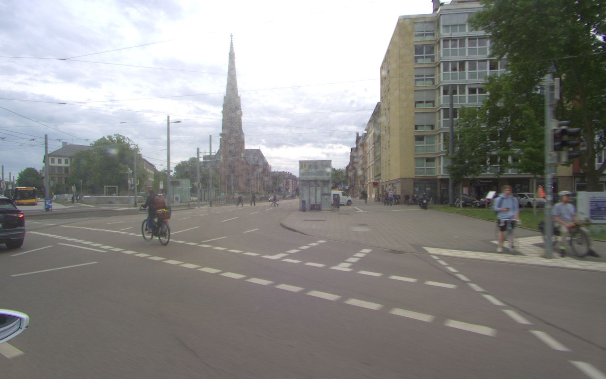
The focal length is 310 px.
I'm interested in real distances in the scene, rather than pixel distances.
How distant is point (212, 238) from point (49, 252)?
4473 mm

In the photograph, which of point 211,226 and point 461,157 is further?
point 461,157

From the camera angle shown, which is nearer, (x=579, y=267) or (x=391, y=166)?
(x=579, y=267)

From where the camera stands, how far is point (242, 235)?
1207 cm

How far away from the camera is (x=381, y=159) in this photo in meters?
53.7

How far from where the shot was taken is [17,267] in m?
6.53

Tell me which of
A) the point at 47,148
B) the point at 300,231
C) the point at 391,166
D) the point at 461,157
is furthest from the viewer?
the point at 391,166

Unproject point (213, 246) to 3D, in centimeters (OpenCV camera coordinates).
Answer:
(-272, 149, 934)

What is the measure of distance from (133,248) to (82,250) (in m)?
1.27

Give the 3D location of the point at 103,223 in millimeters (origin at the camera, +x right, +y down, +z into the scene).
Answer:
(-10750, 1465, 16648)

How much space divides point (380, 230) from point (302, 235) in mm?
3819

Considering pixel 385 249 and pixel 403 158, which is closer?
pixel 385 249

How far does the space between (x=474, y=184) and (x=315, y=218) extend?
91.3ft

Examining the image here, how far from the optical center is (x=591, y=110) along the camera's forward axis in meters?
28.8

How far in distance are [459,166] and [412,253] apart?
1930cm

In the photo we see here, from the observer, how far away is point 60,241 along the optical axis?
1020 centimetres

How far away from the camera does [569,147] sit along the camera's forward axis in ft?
24.4

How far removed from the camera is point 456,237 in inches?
439

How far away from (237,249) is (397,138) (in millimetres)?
35325

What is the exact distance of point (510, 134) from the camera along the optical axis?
102 feet

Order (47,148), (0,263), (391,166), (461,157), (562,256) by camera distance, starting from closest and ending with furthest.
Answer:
(0,263)
(562,256)
(461,157)
(47,148)
(391,166)

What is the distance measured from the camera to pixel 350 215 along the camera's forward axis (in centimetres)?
2270

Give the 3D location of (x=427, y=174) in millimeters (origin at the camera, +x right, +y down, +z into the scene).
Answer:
(15580, -2457, 38849)
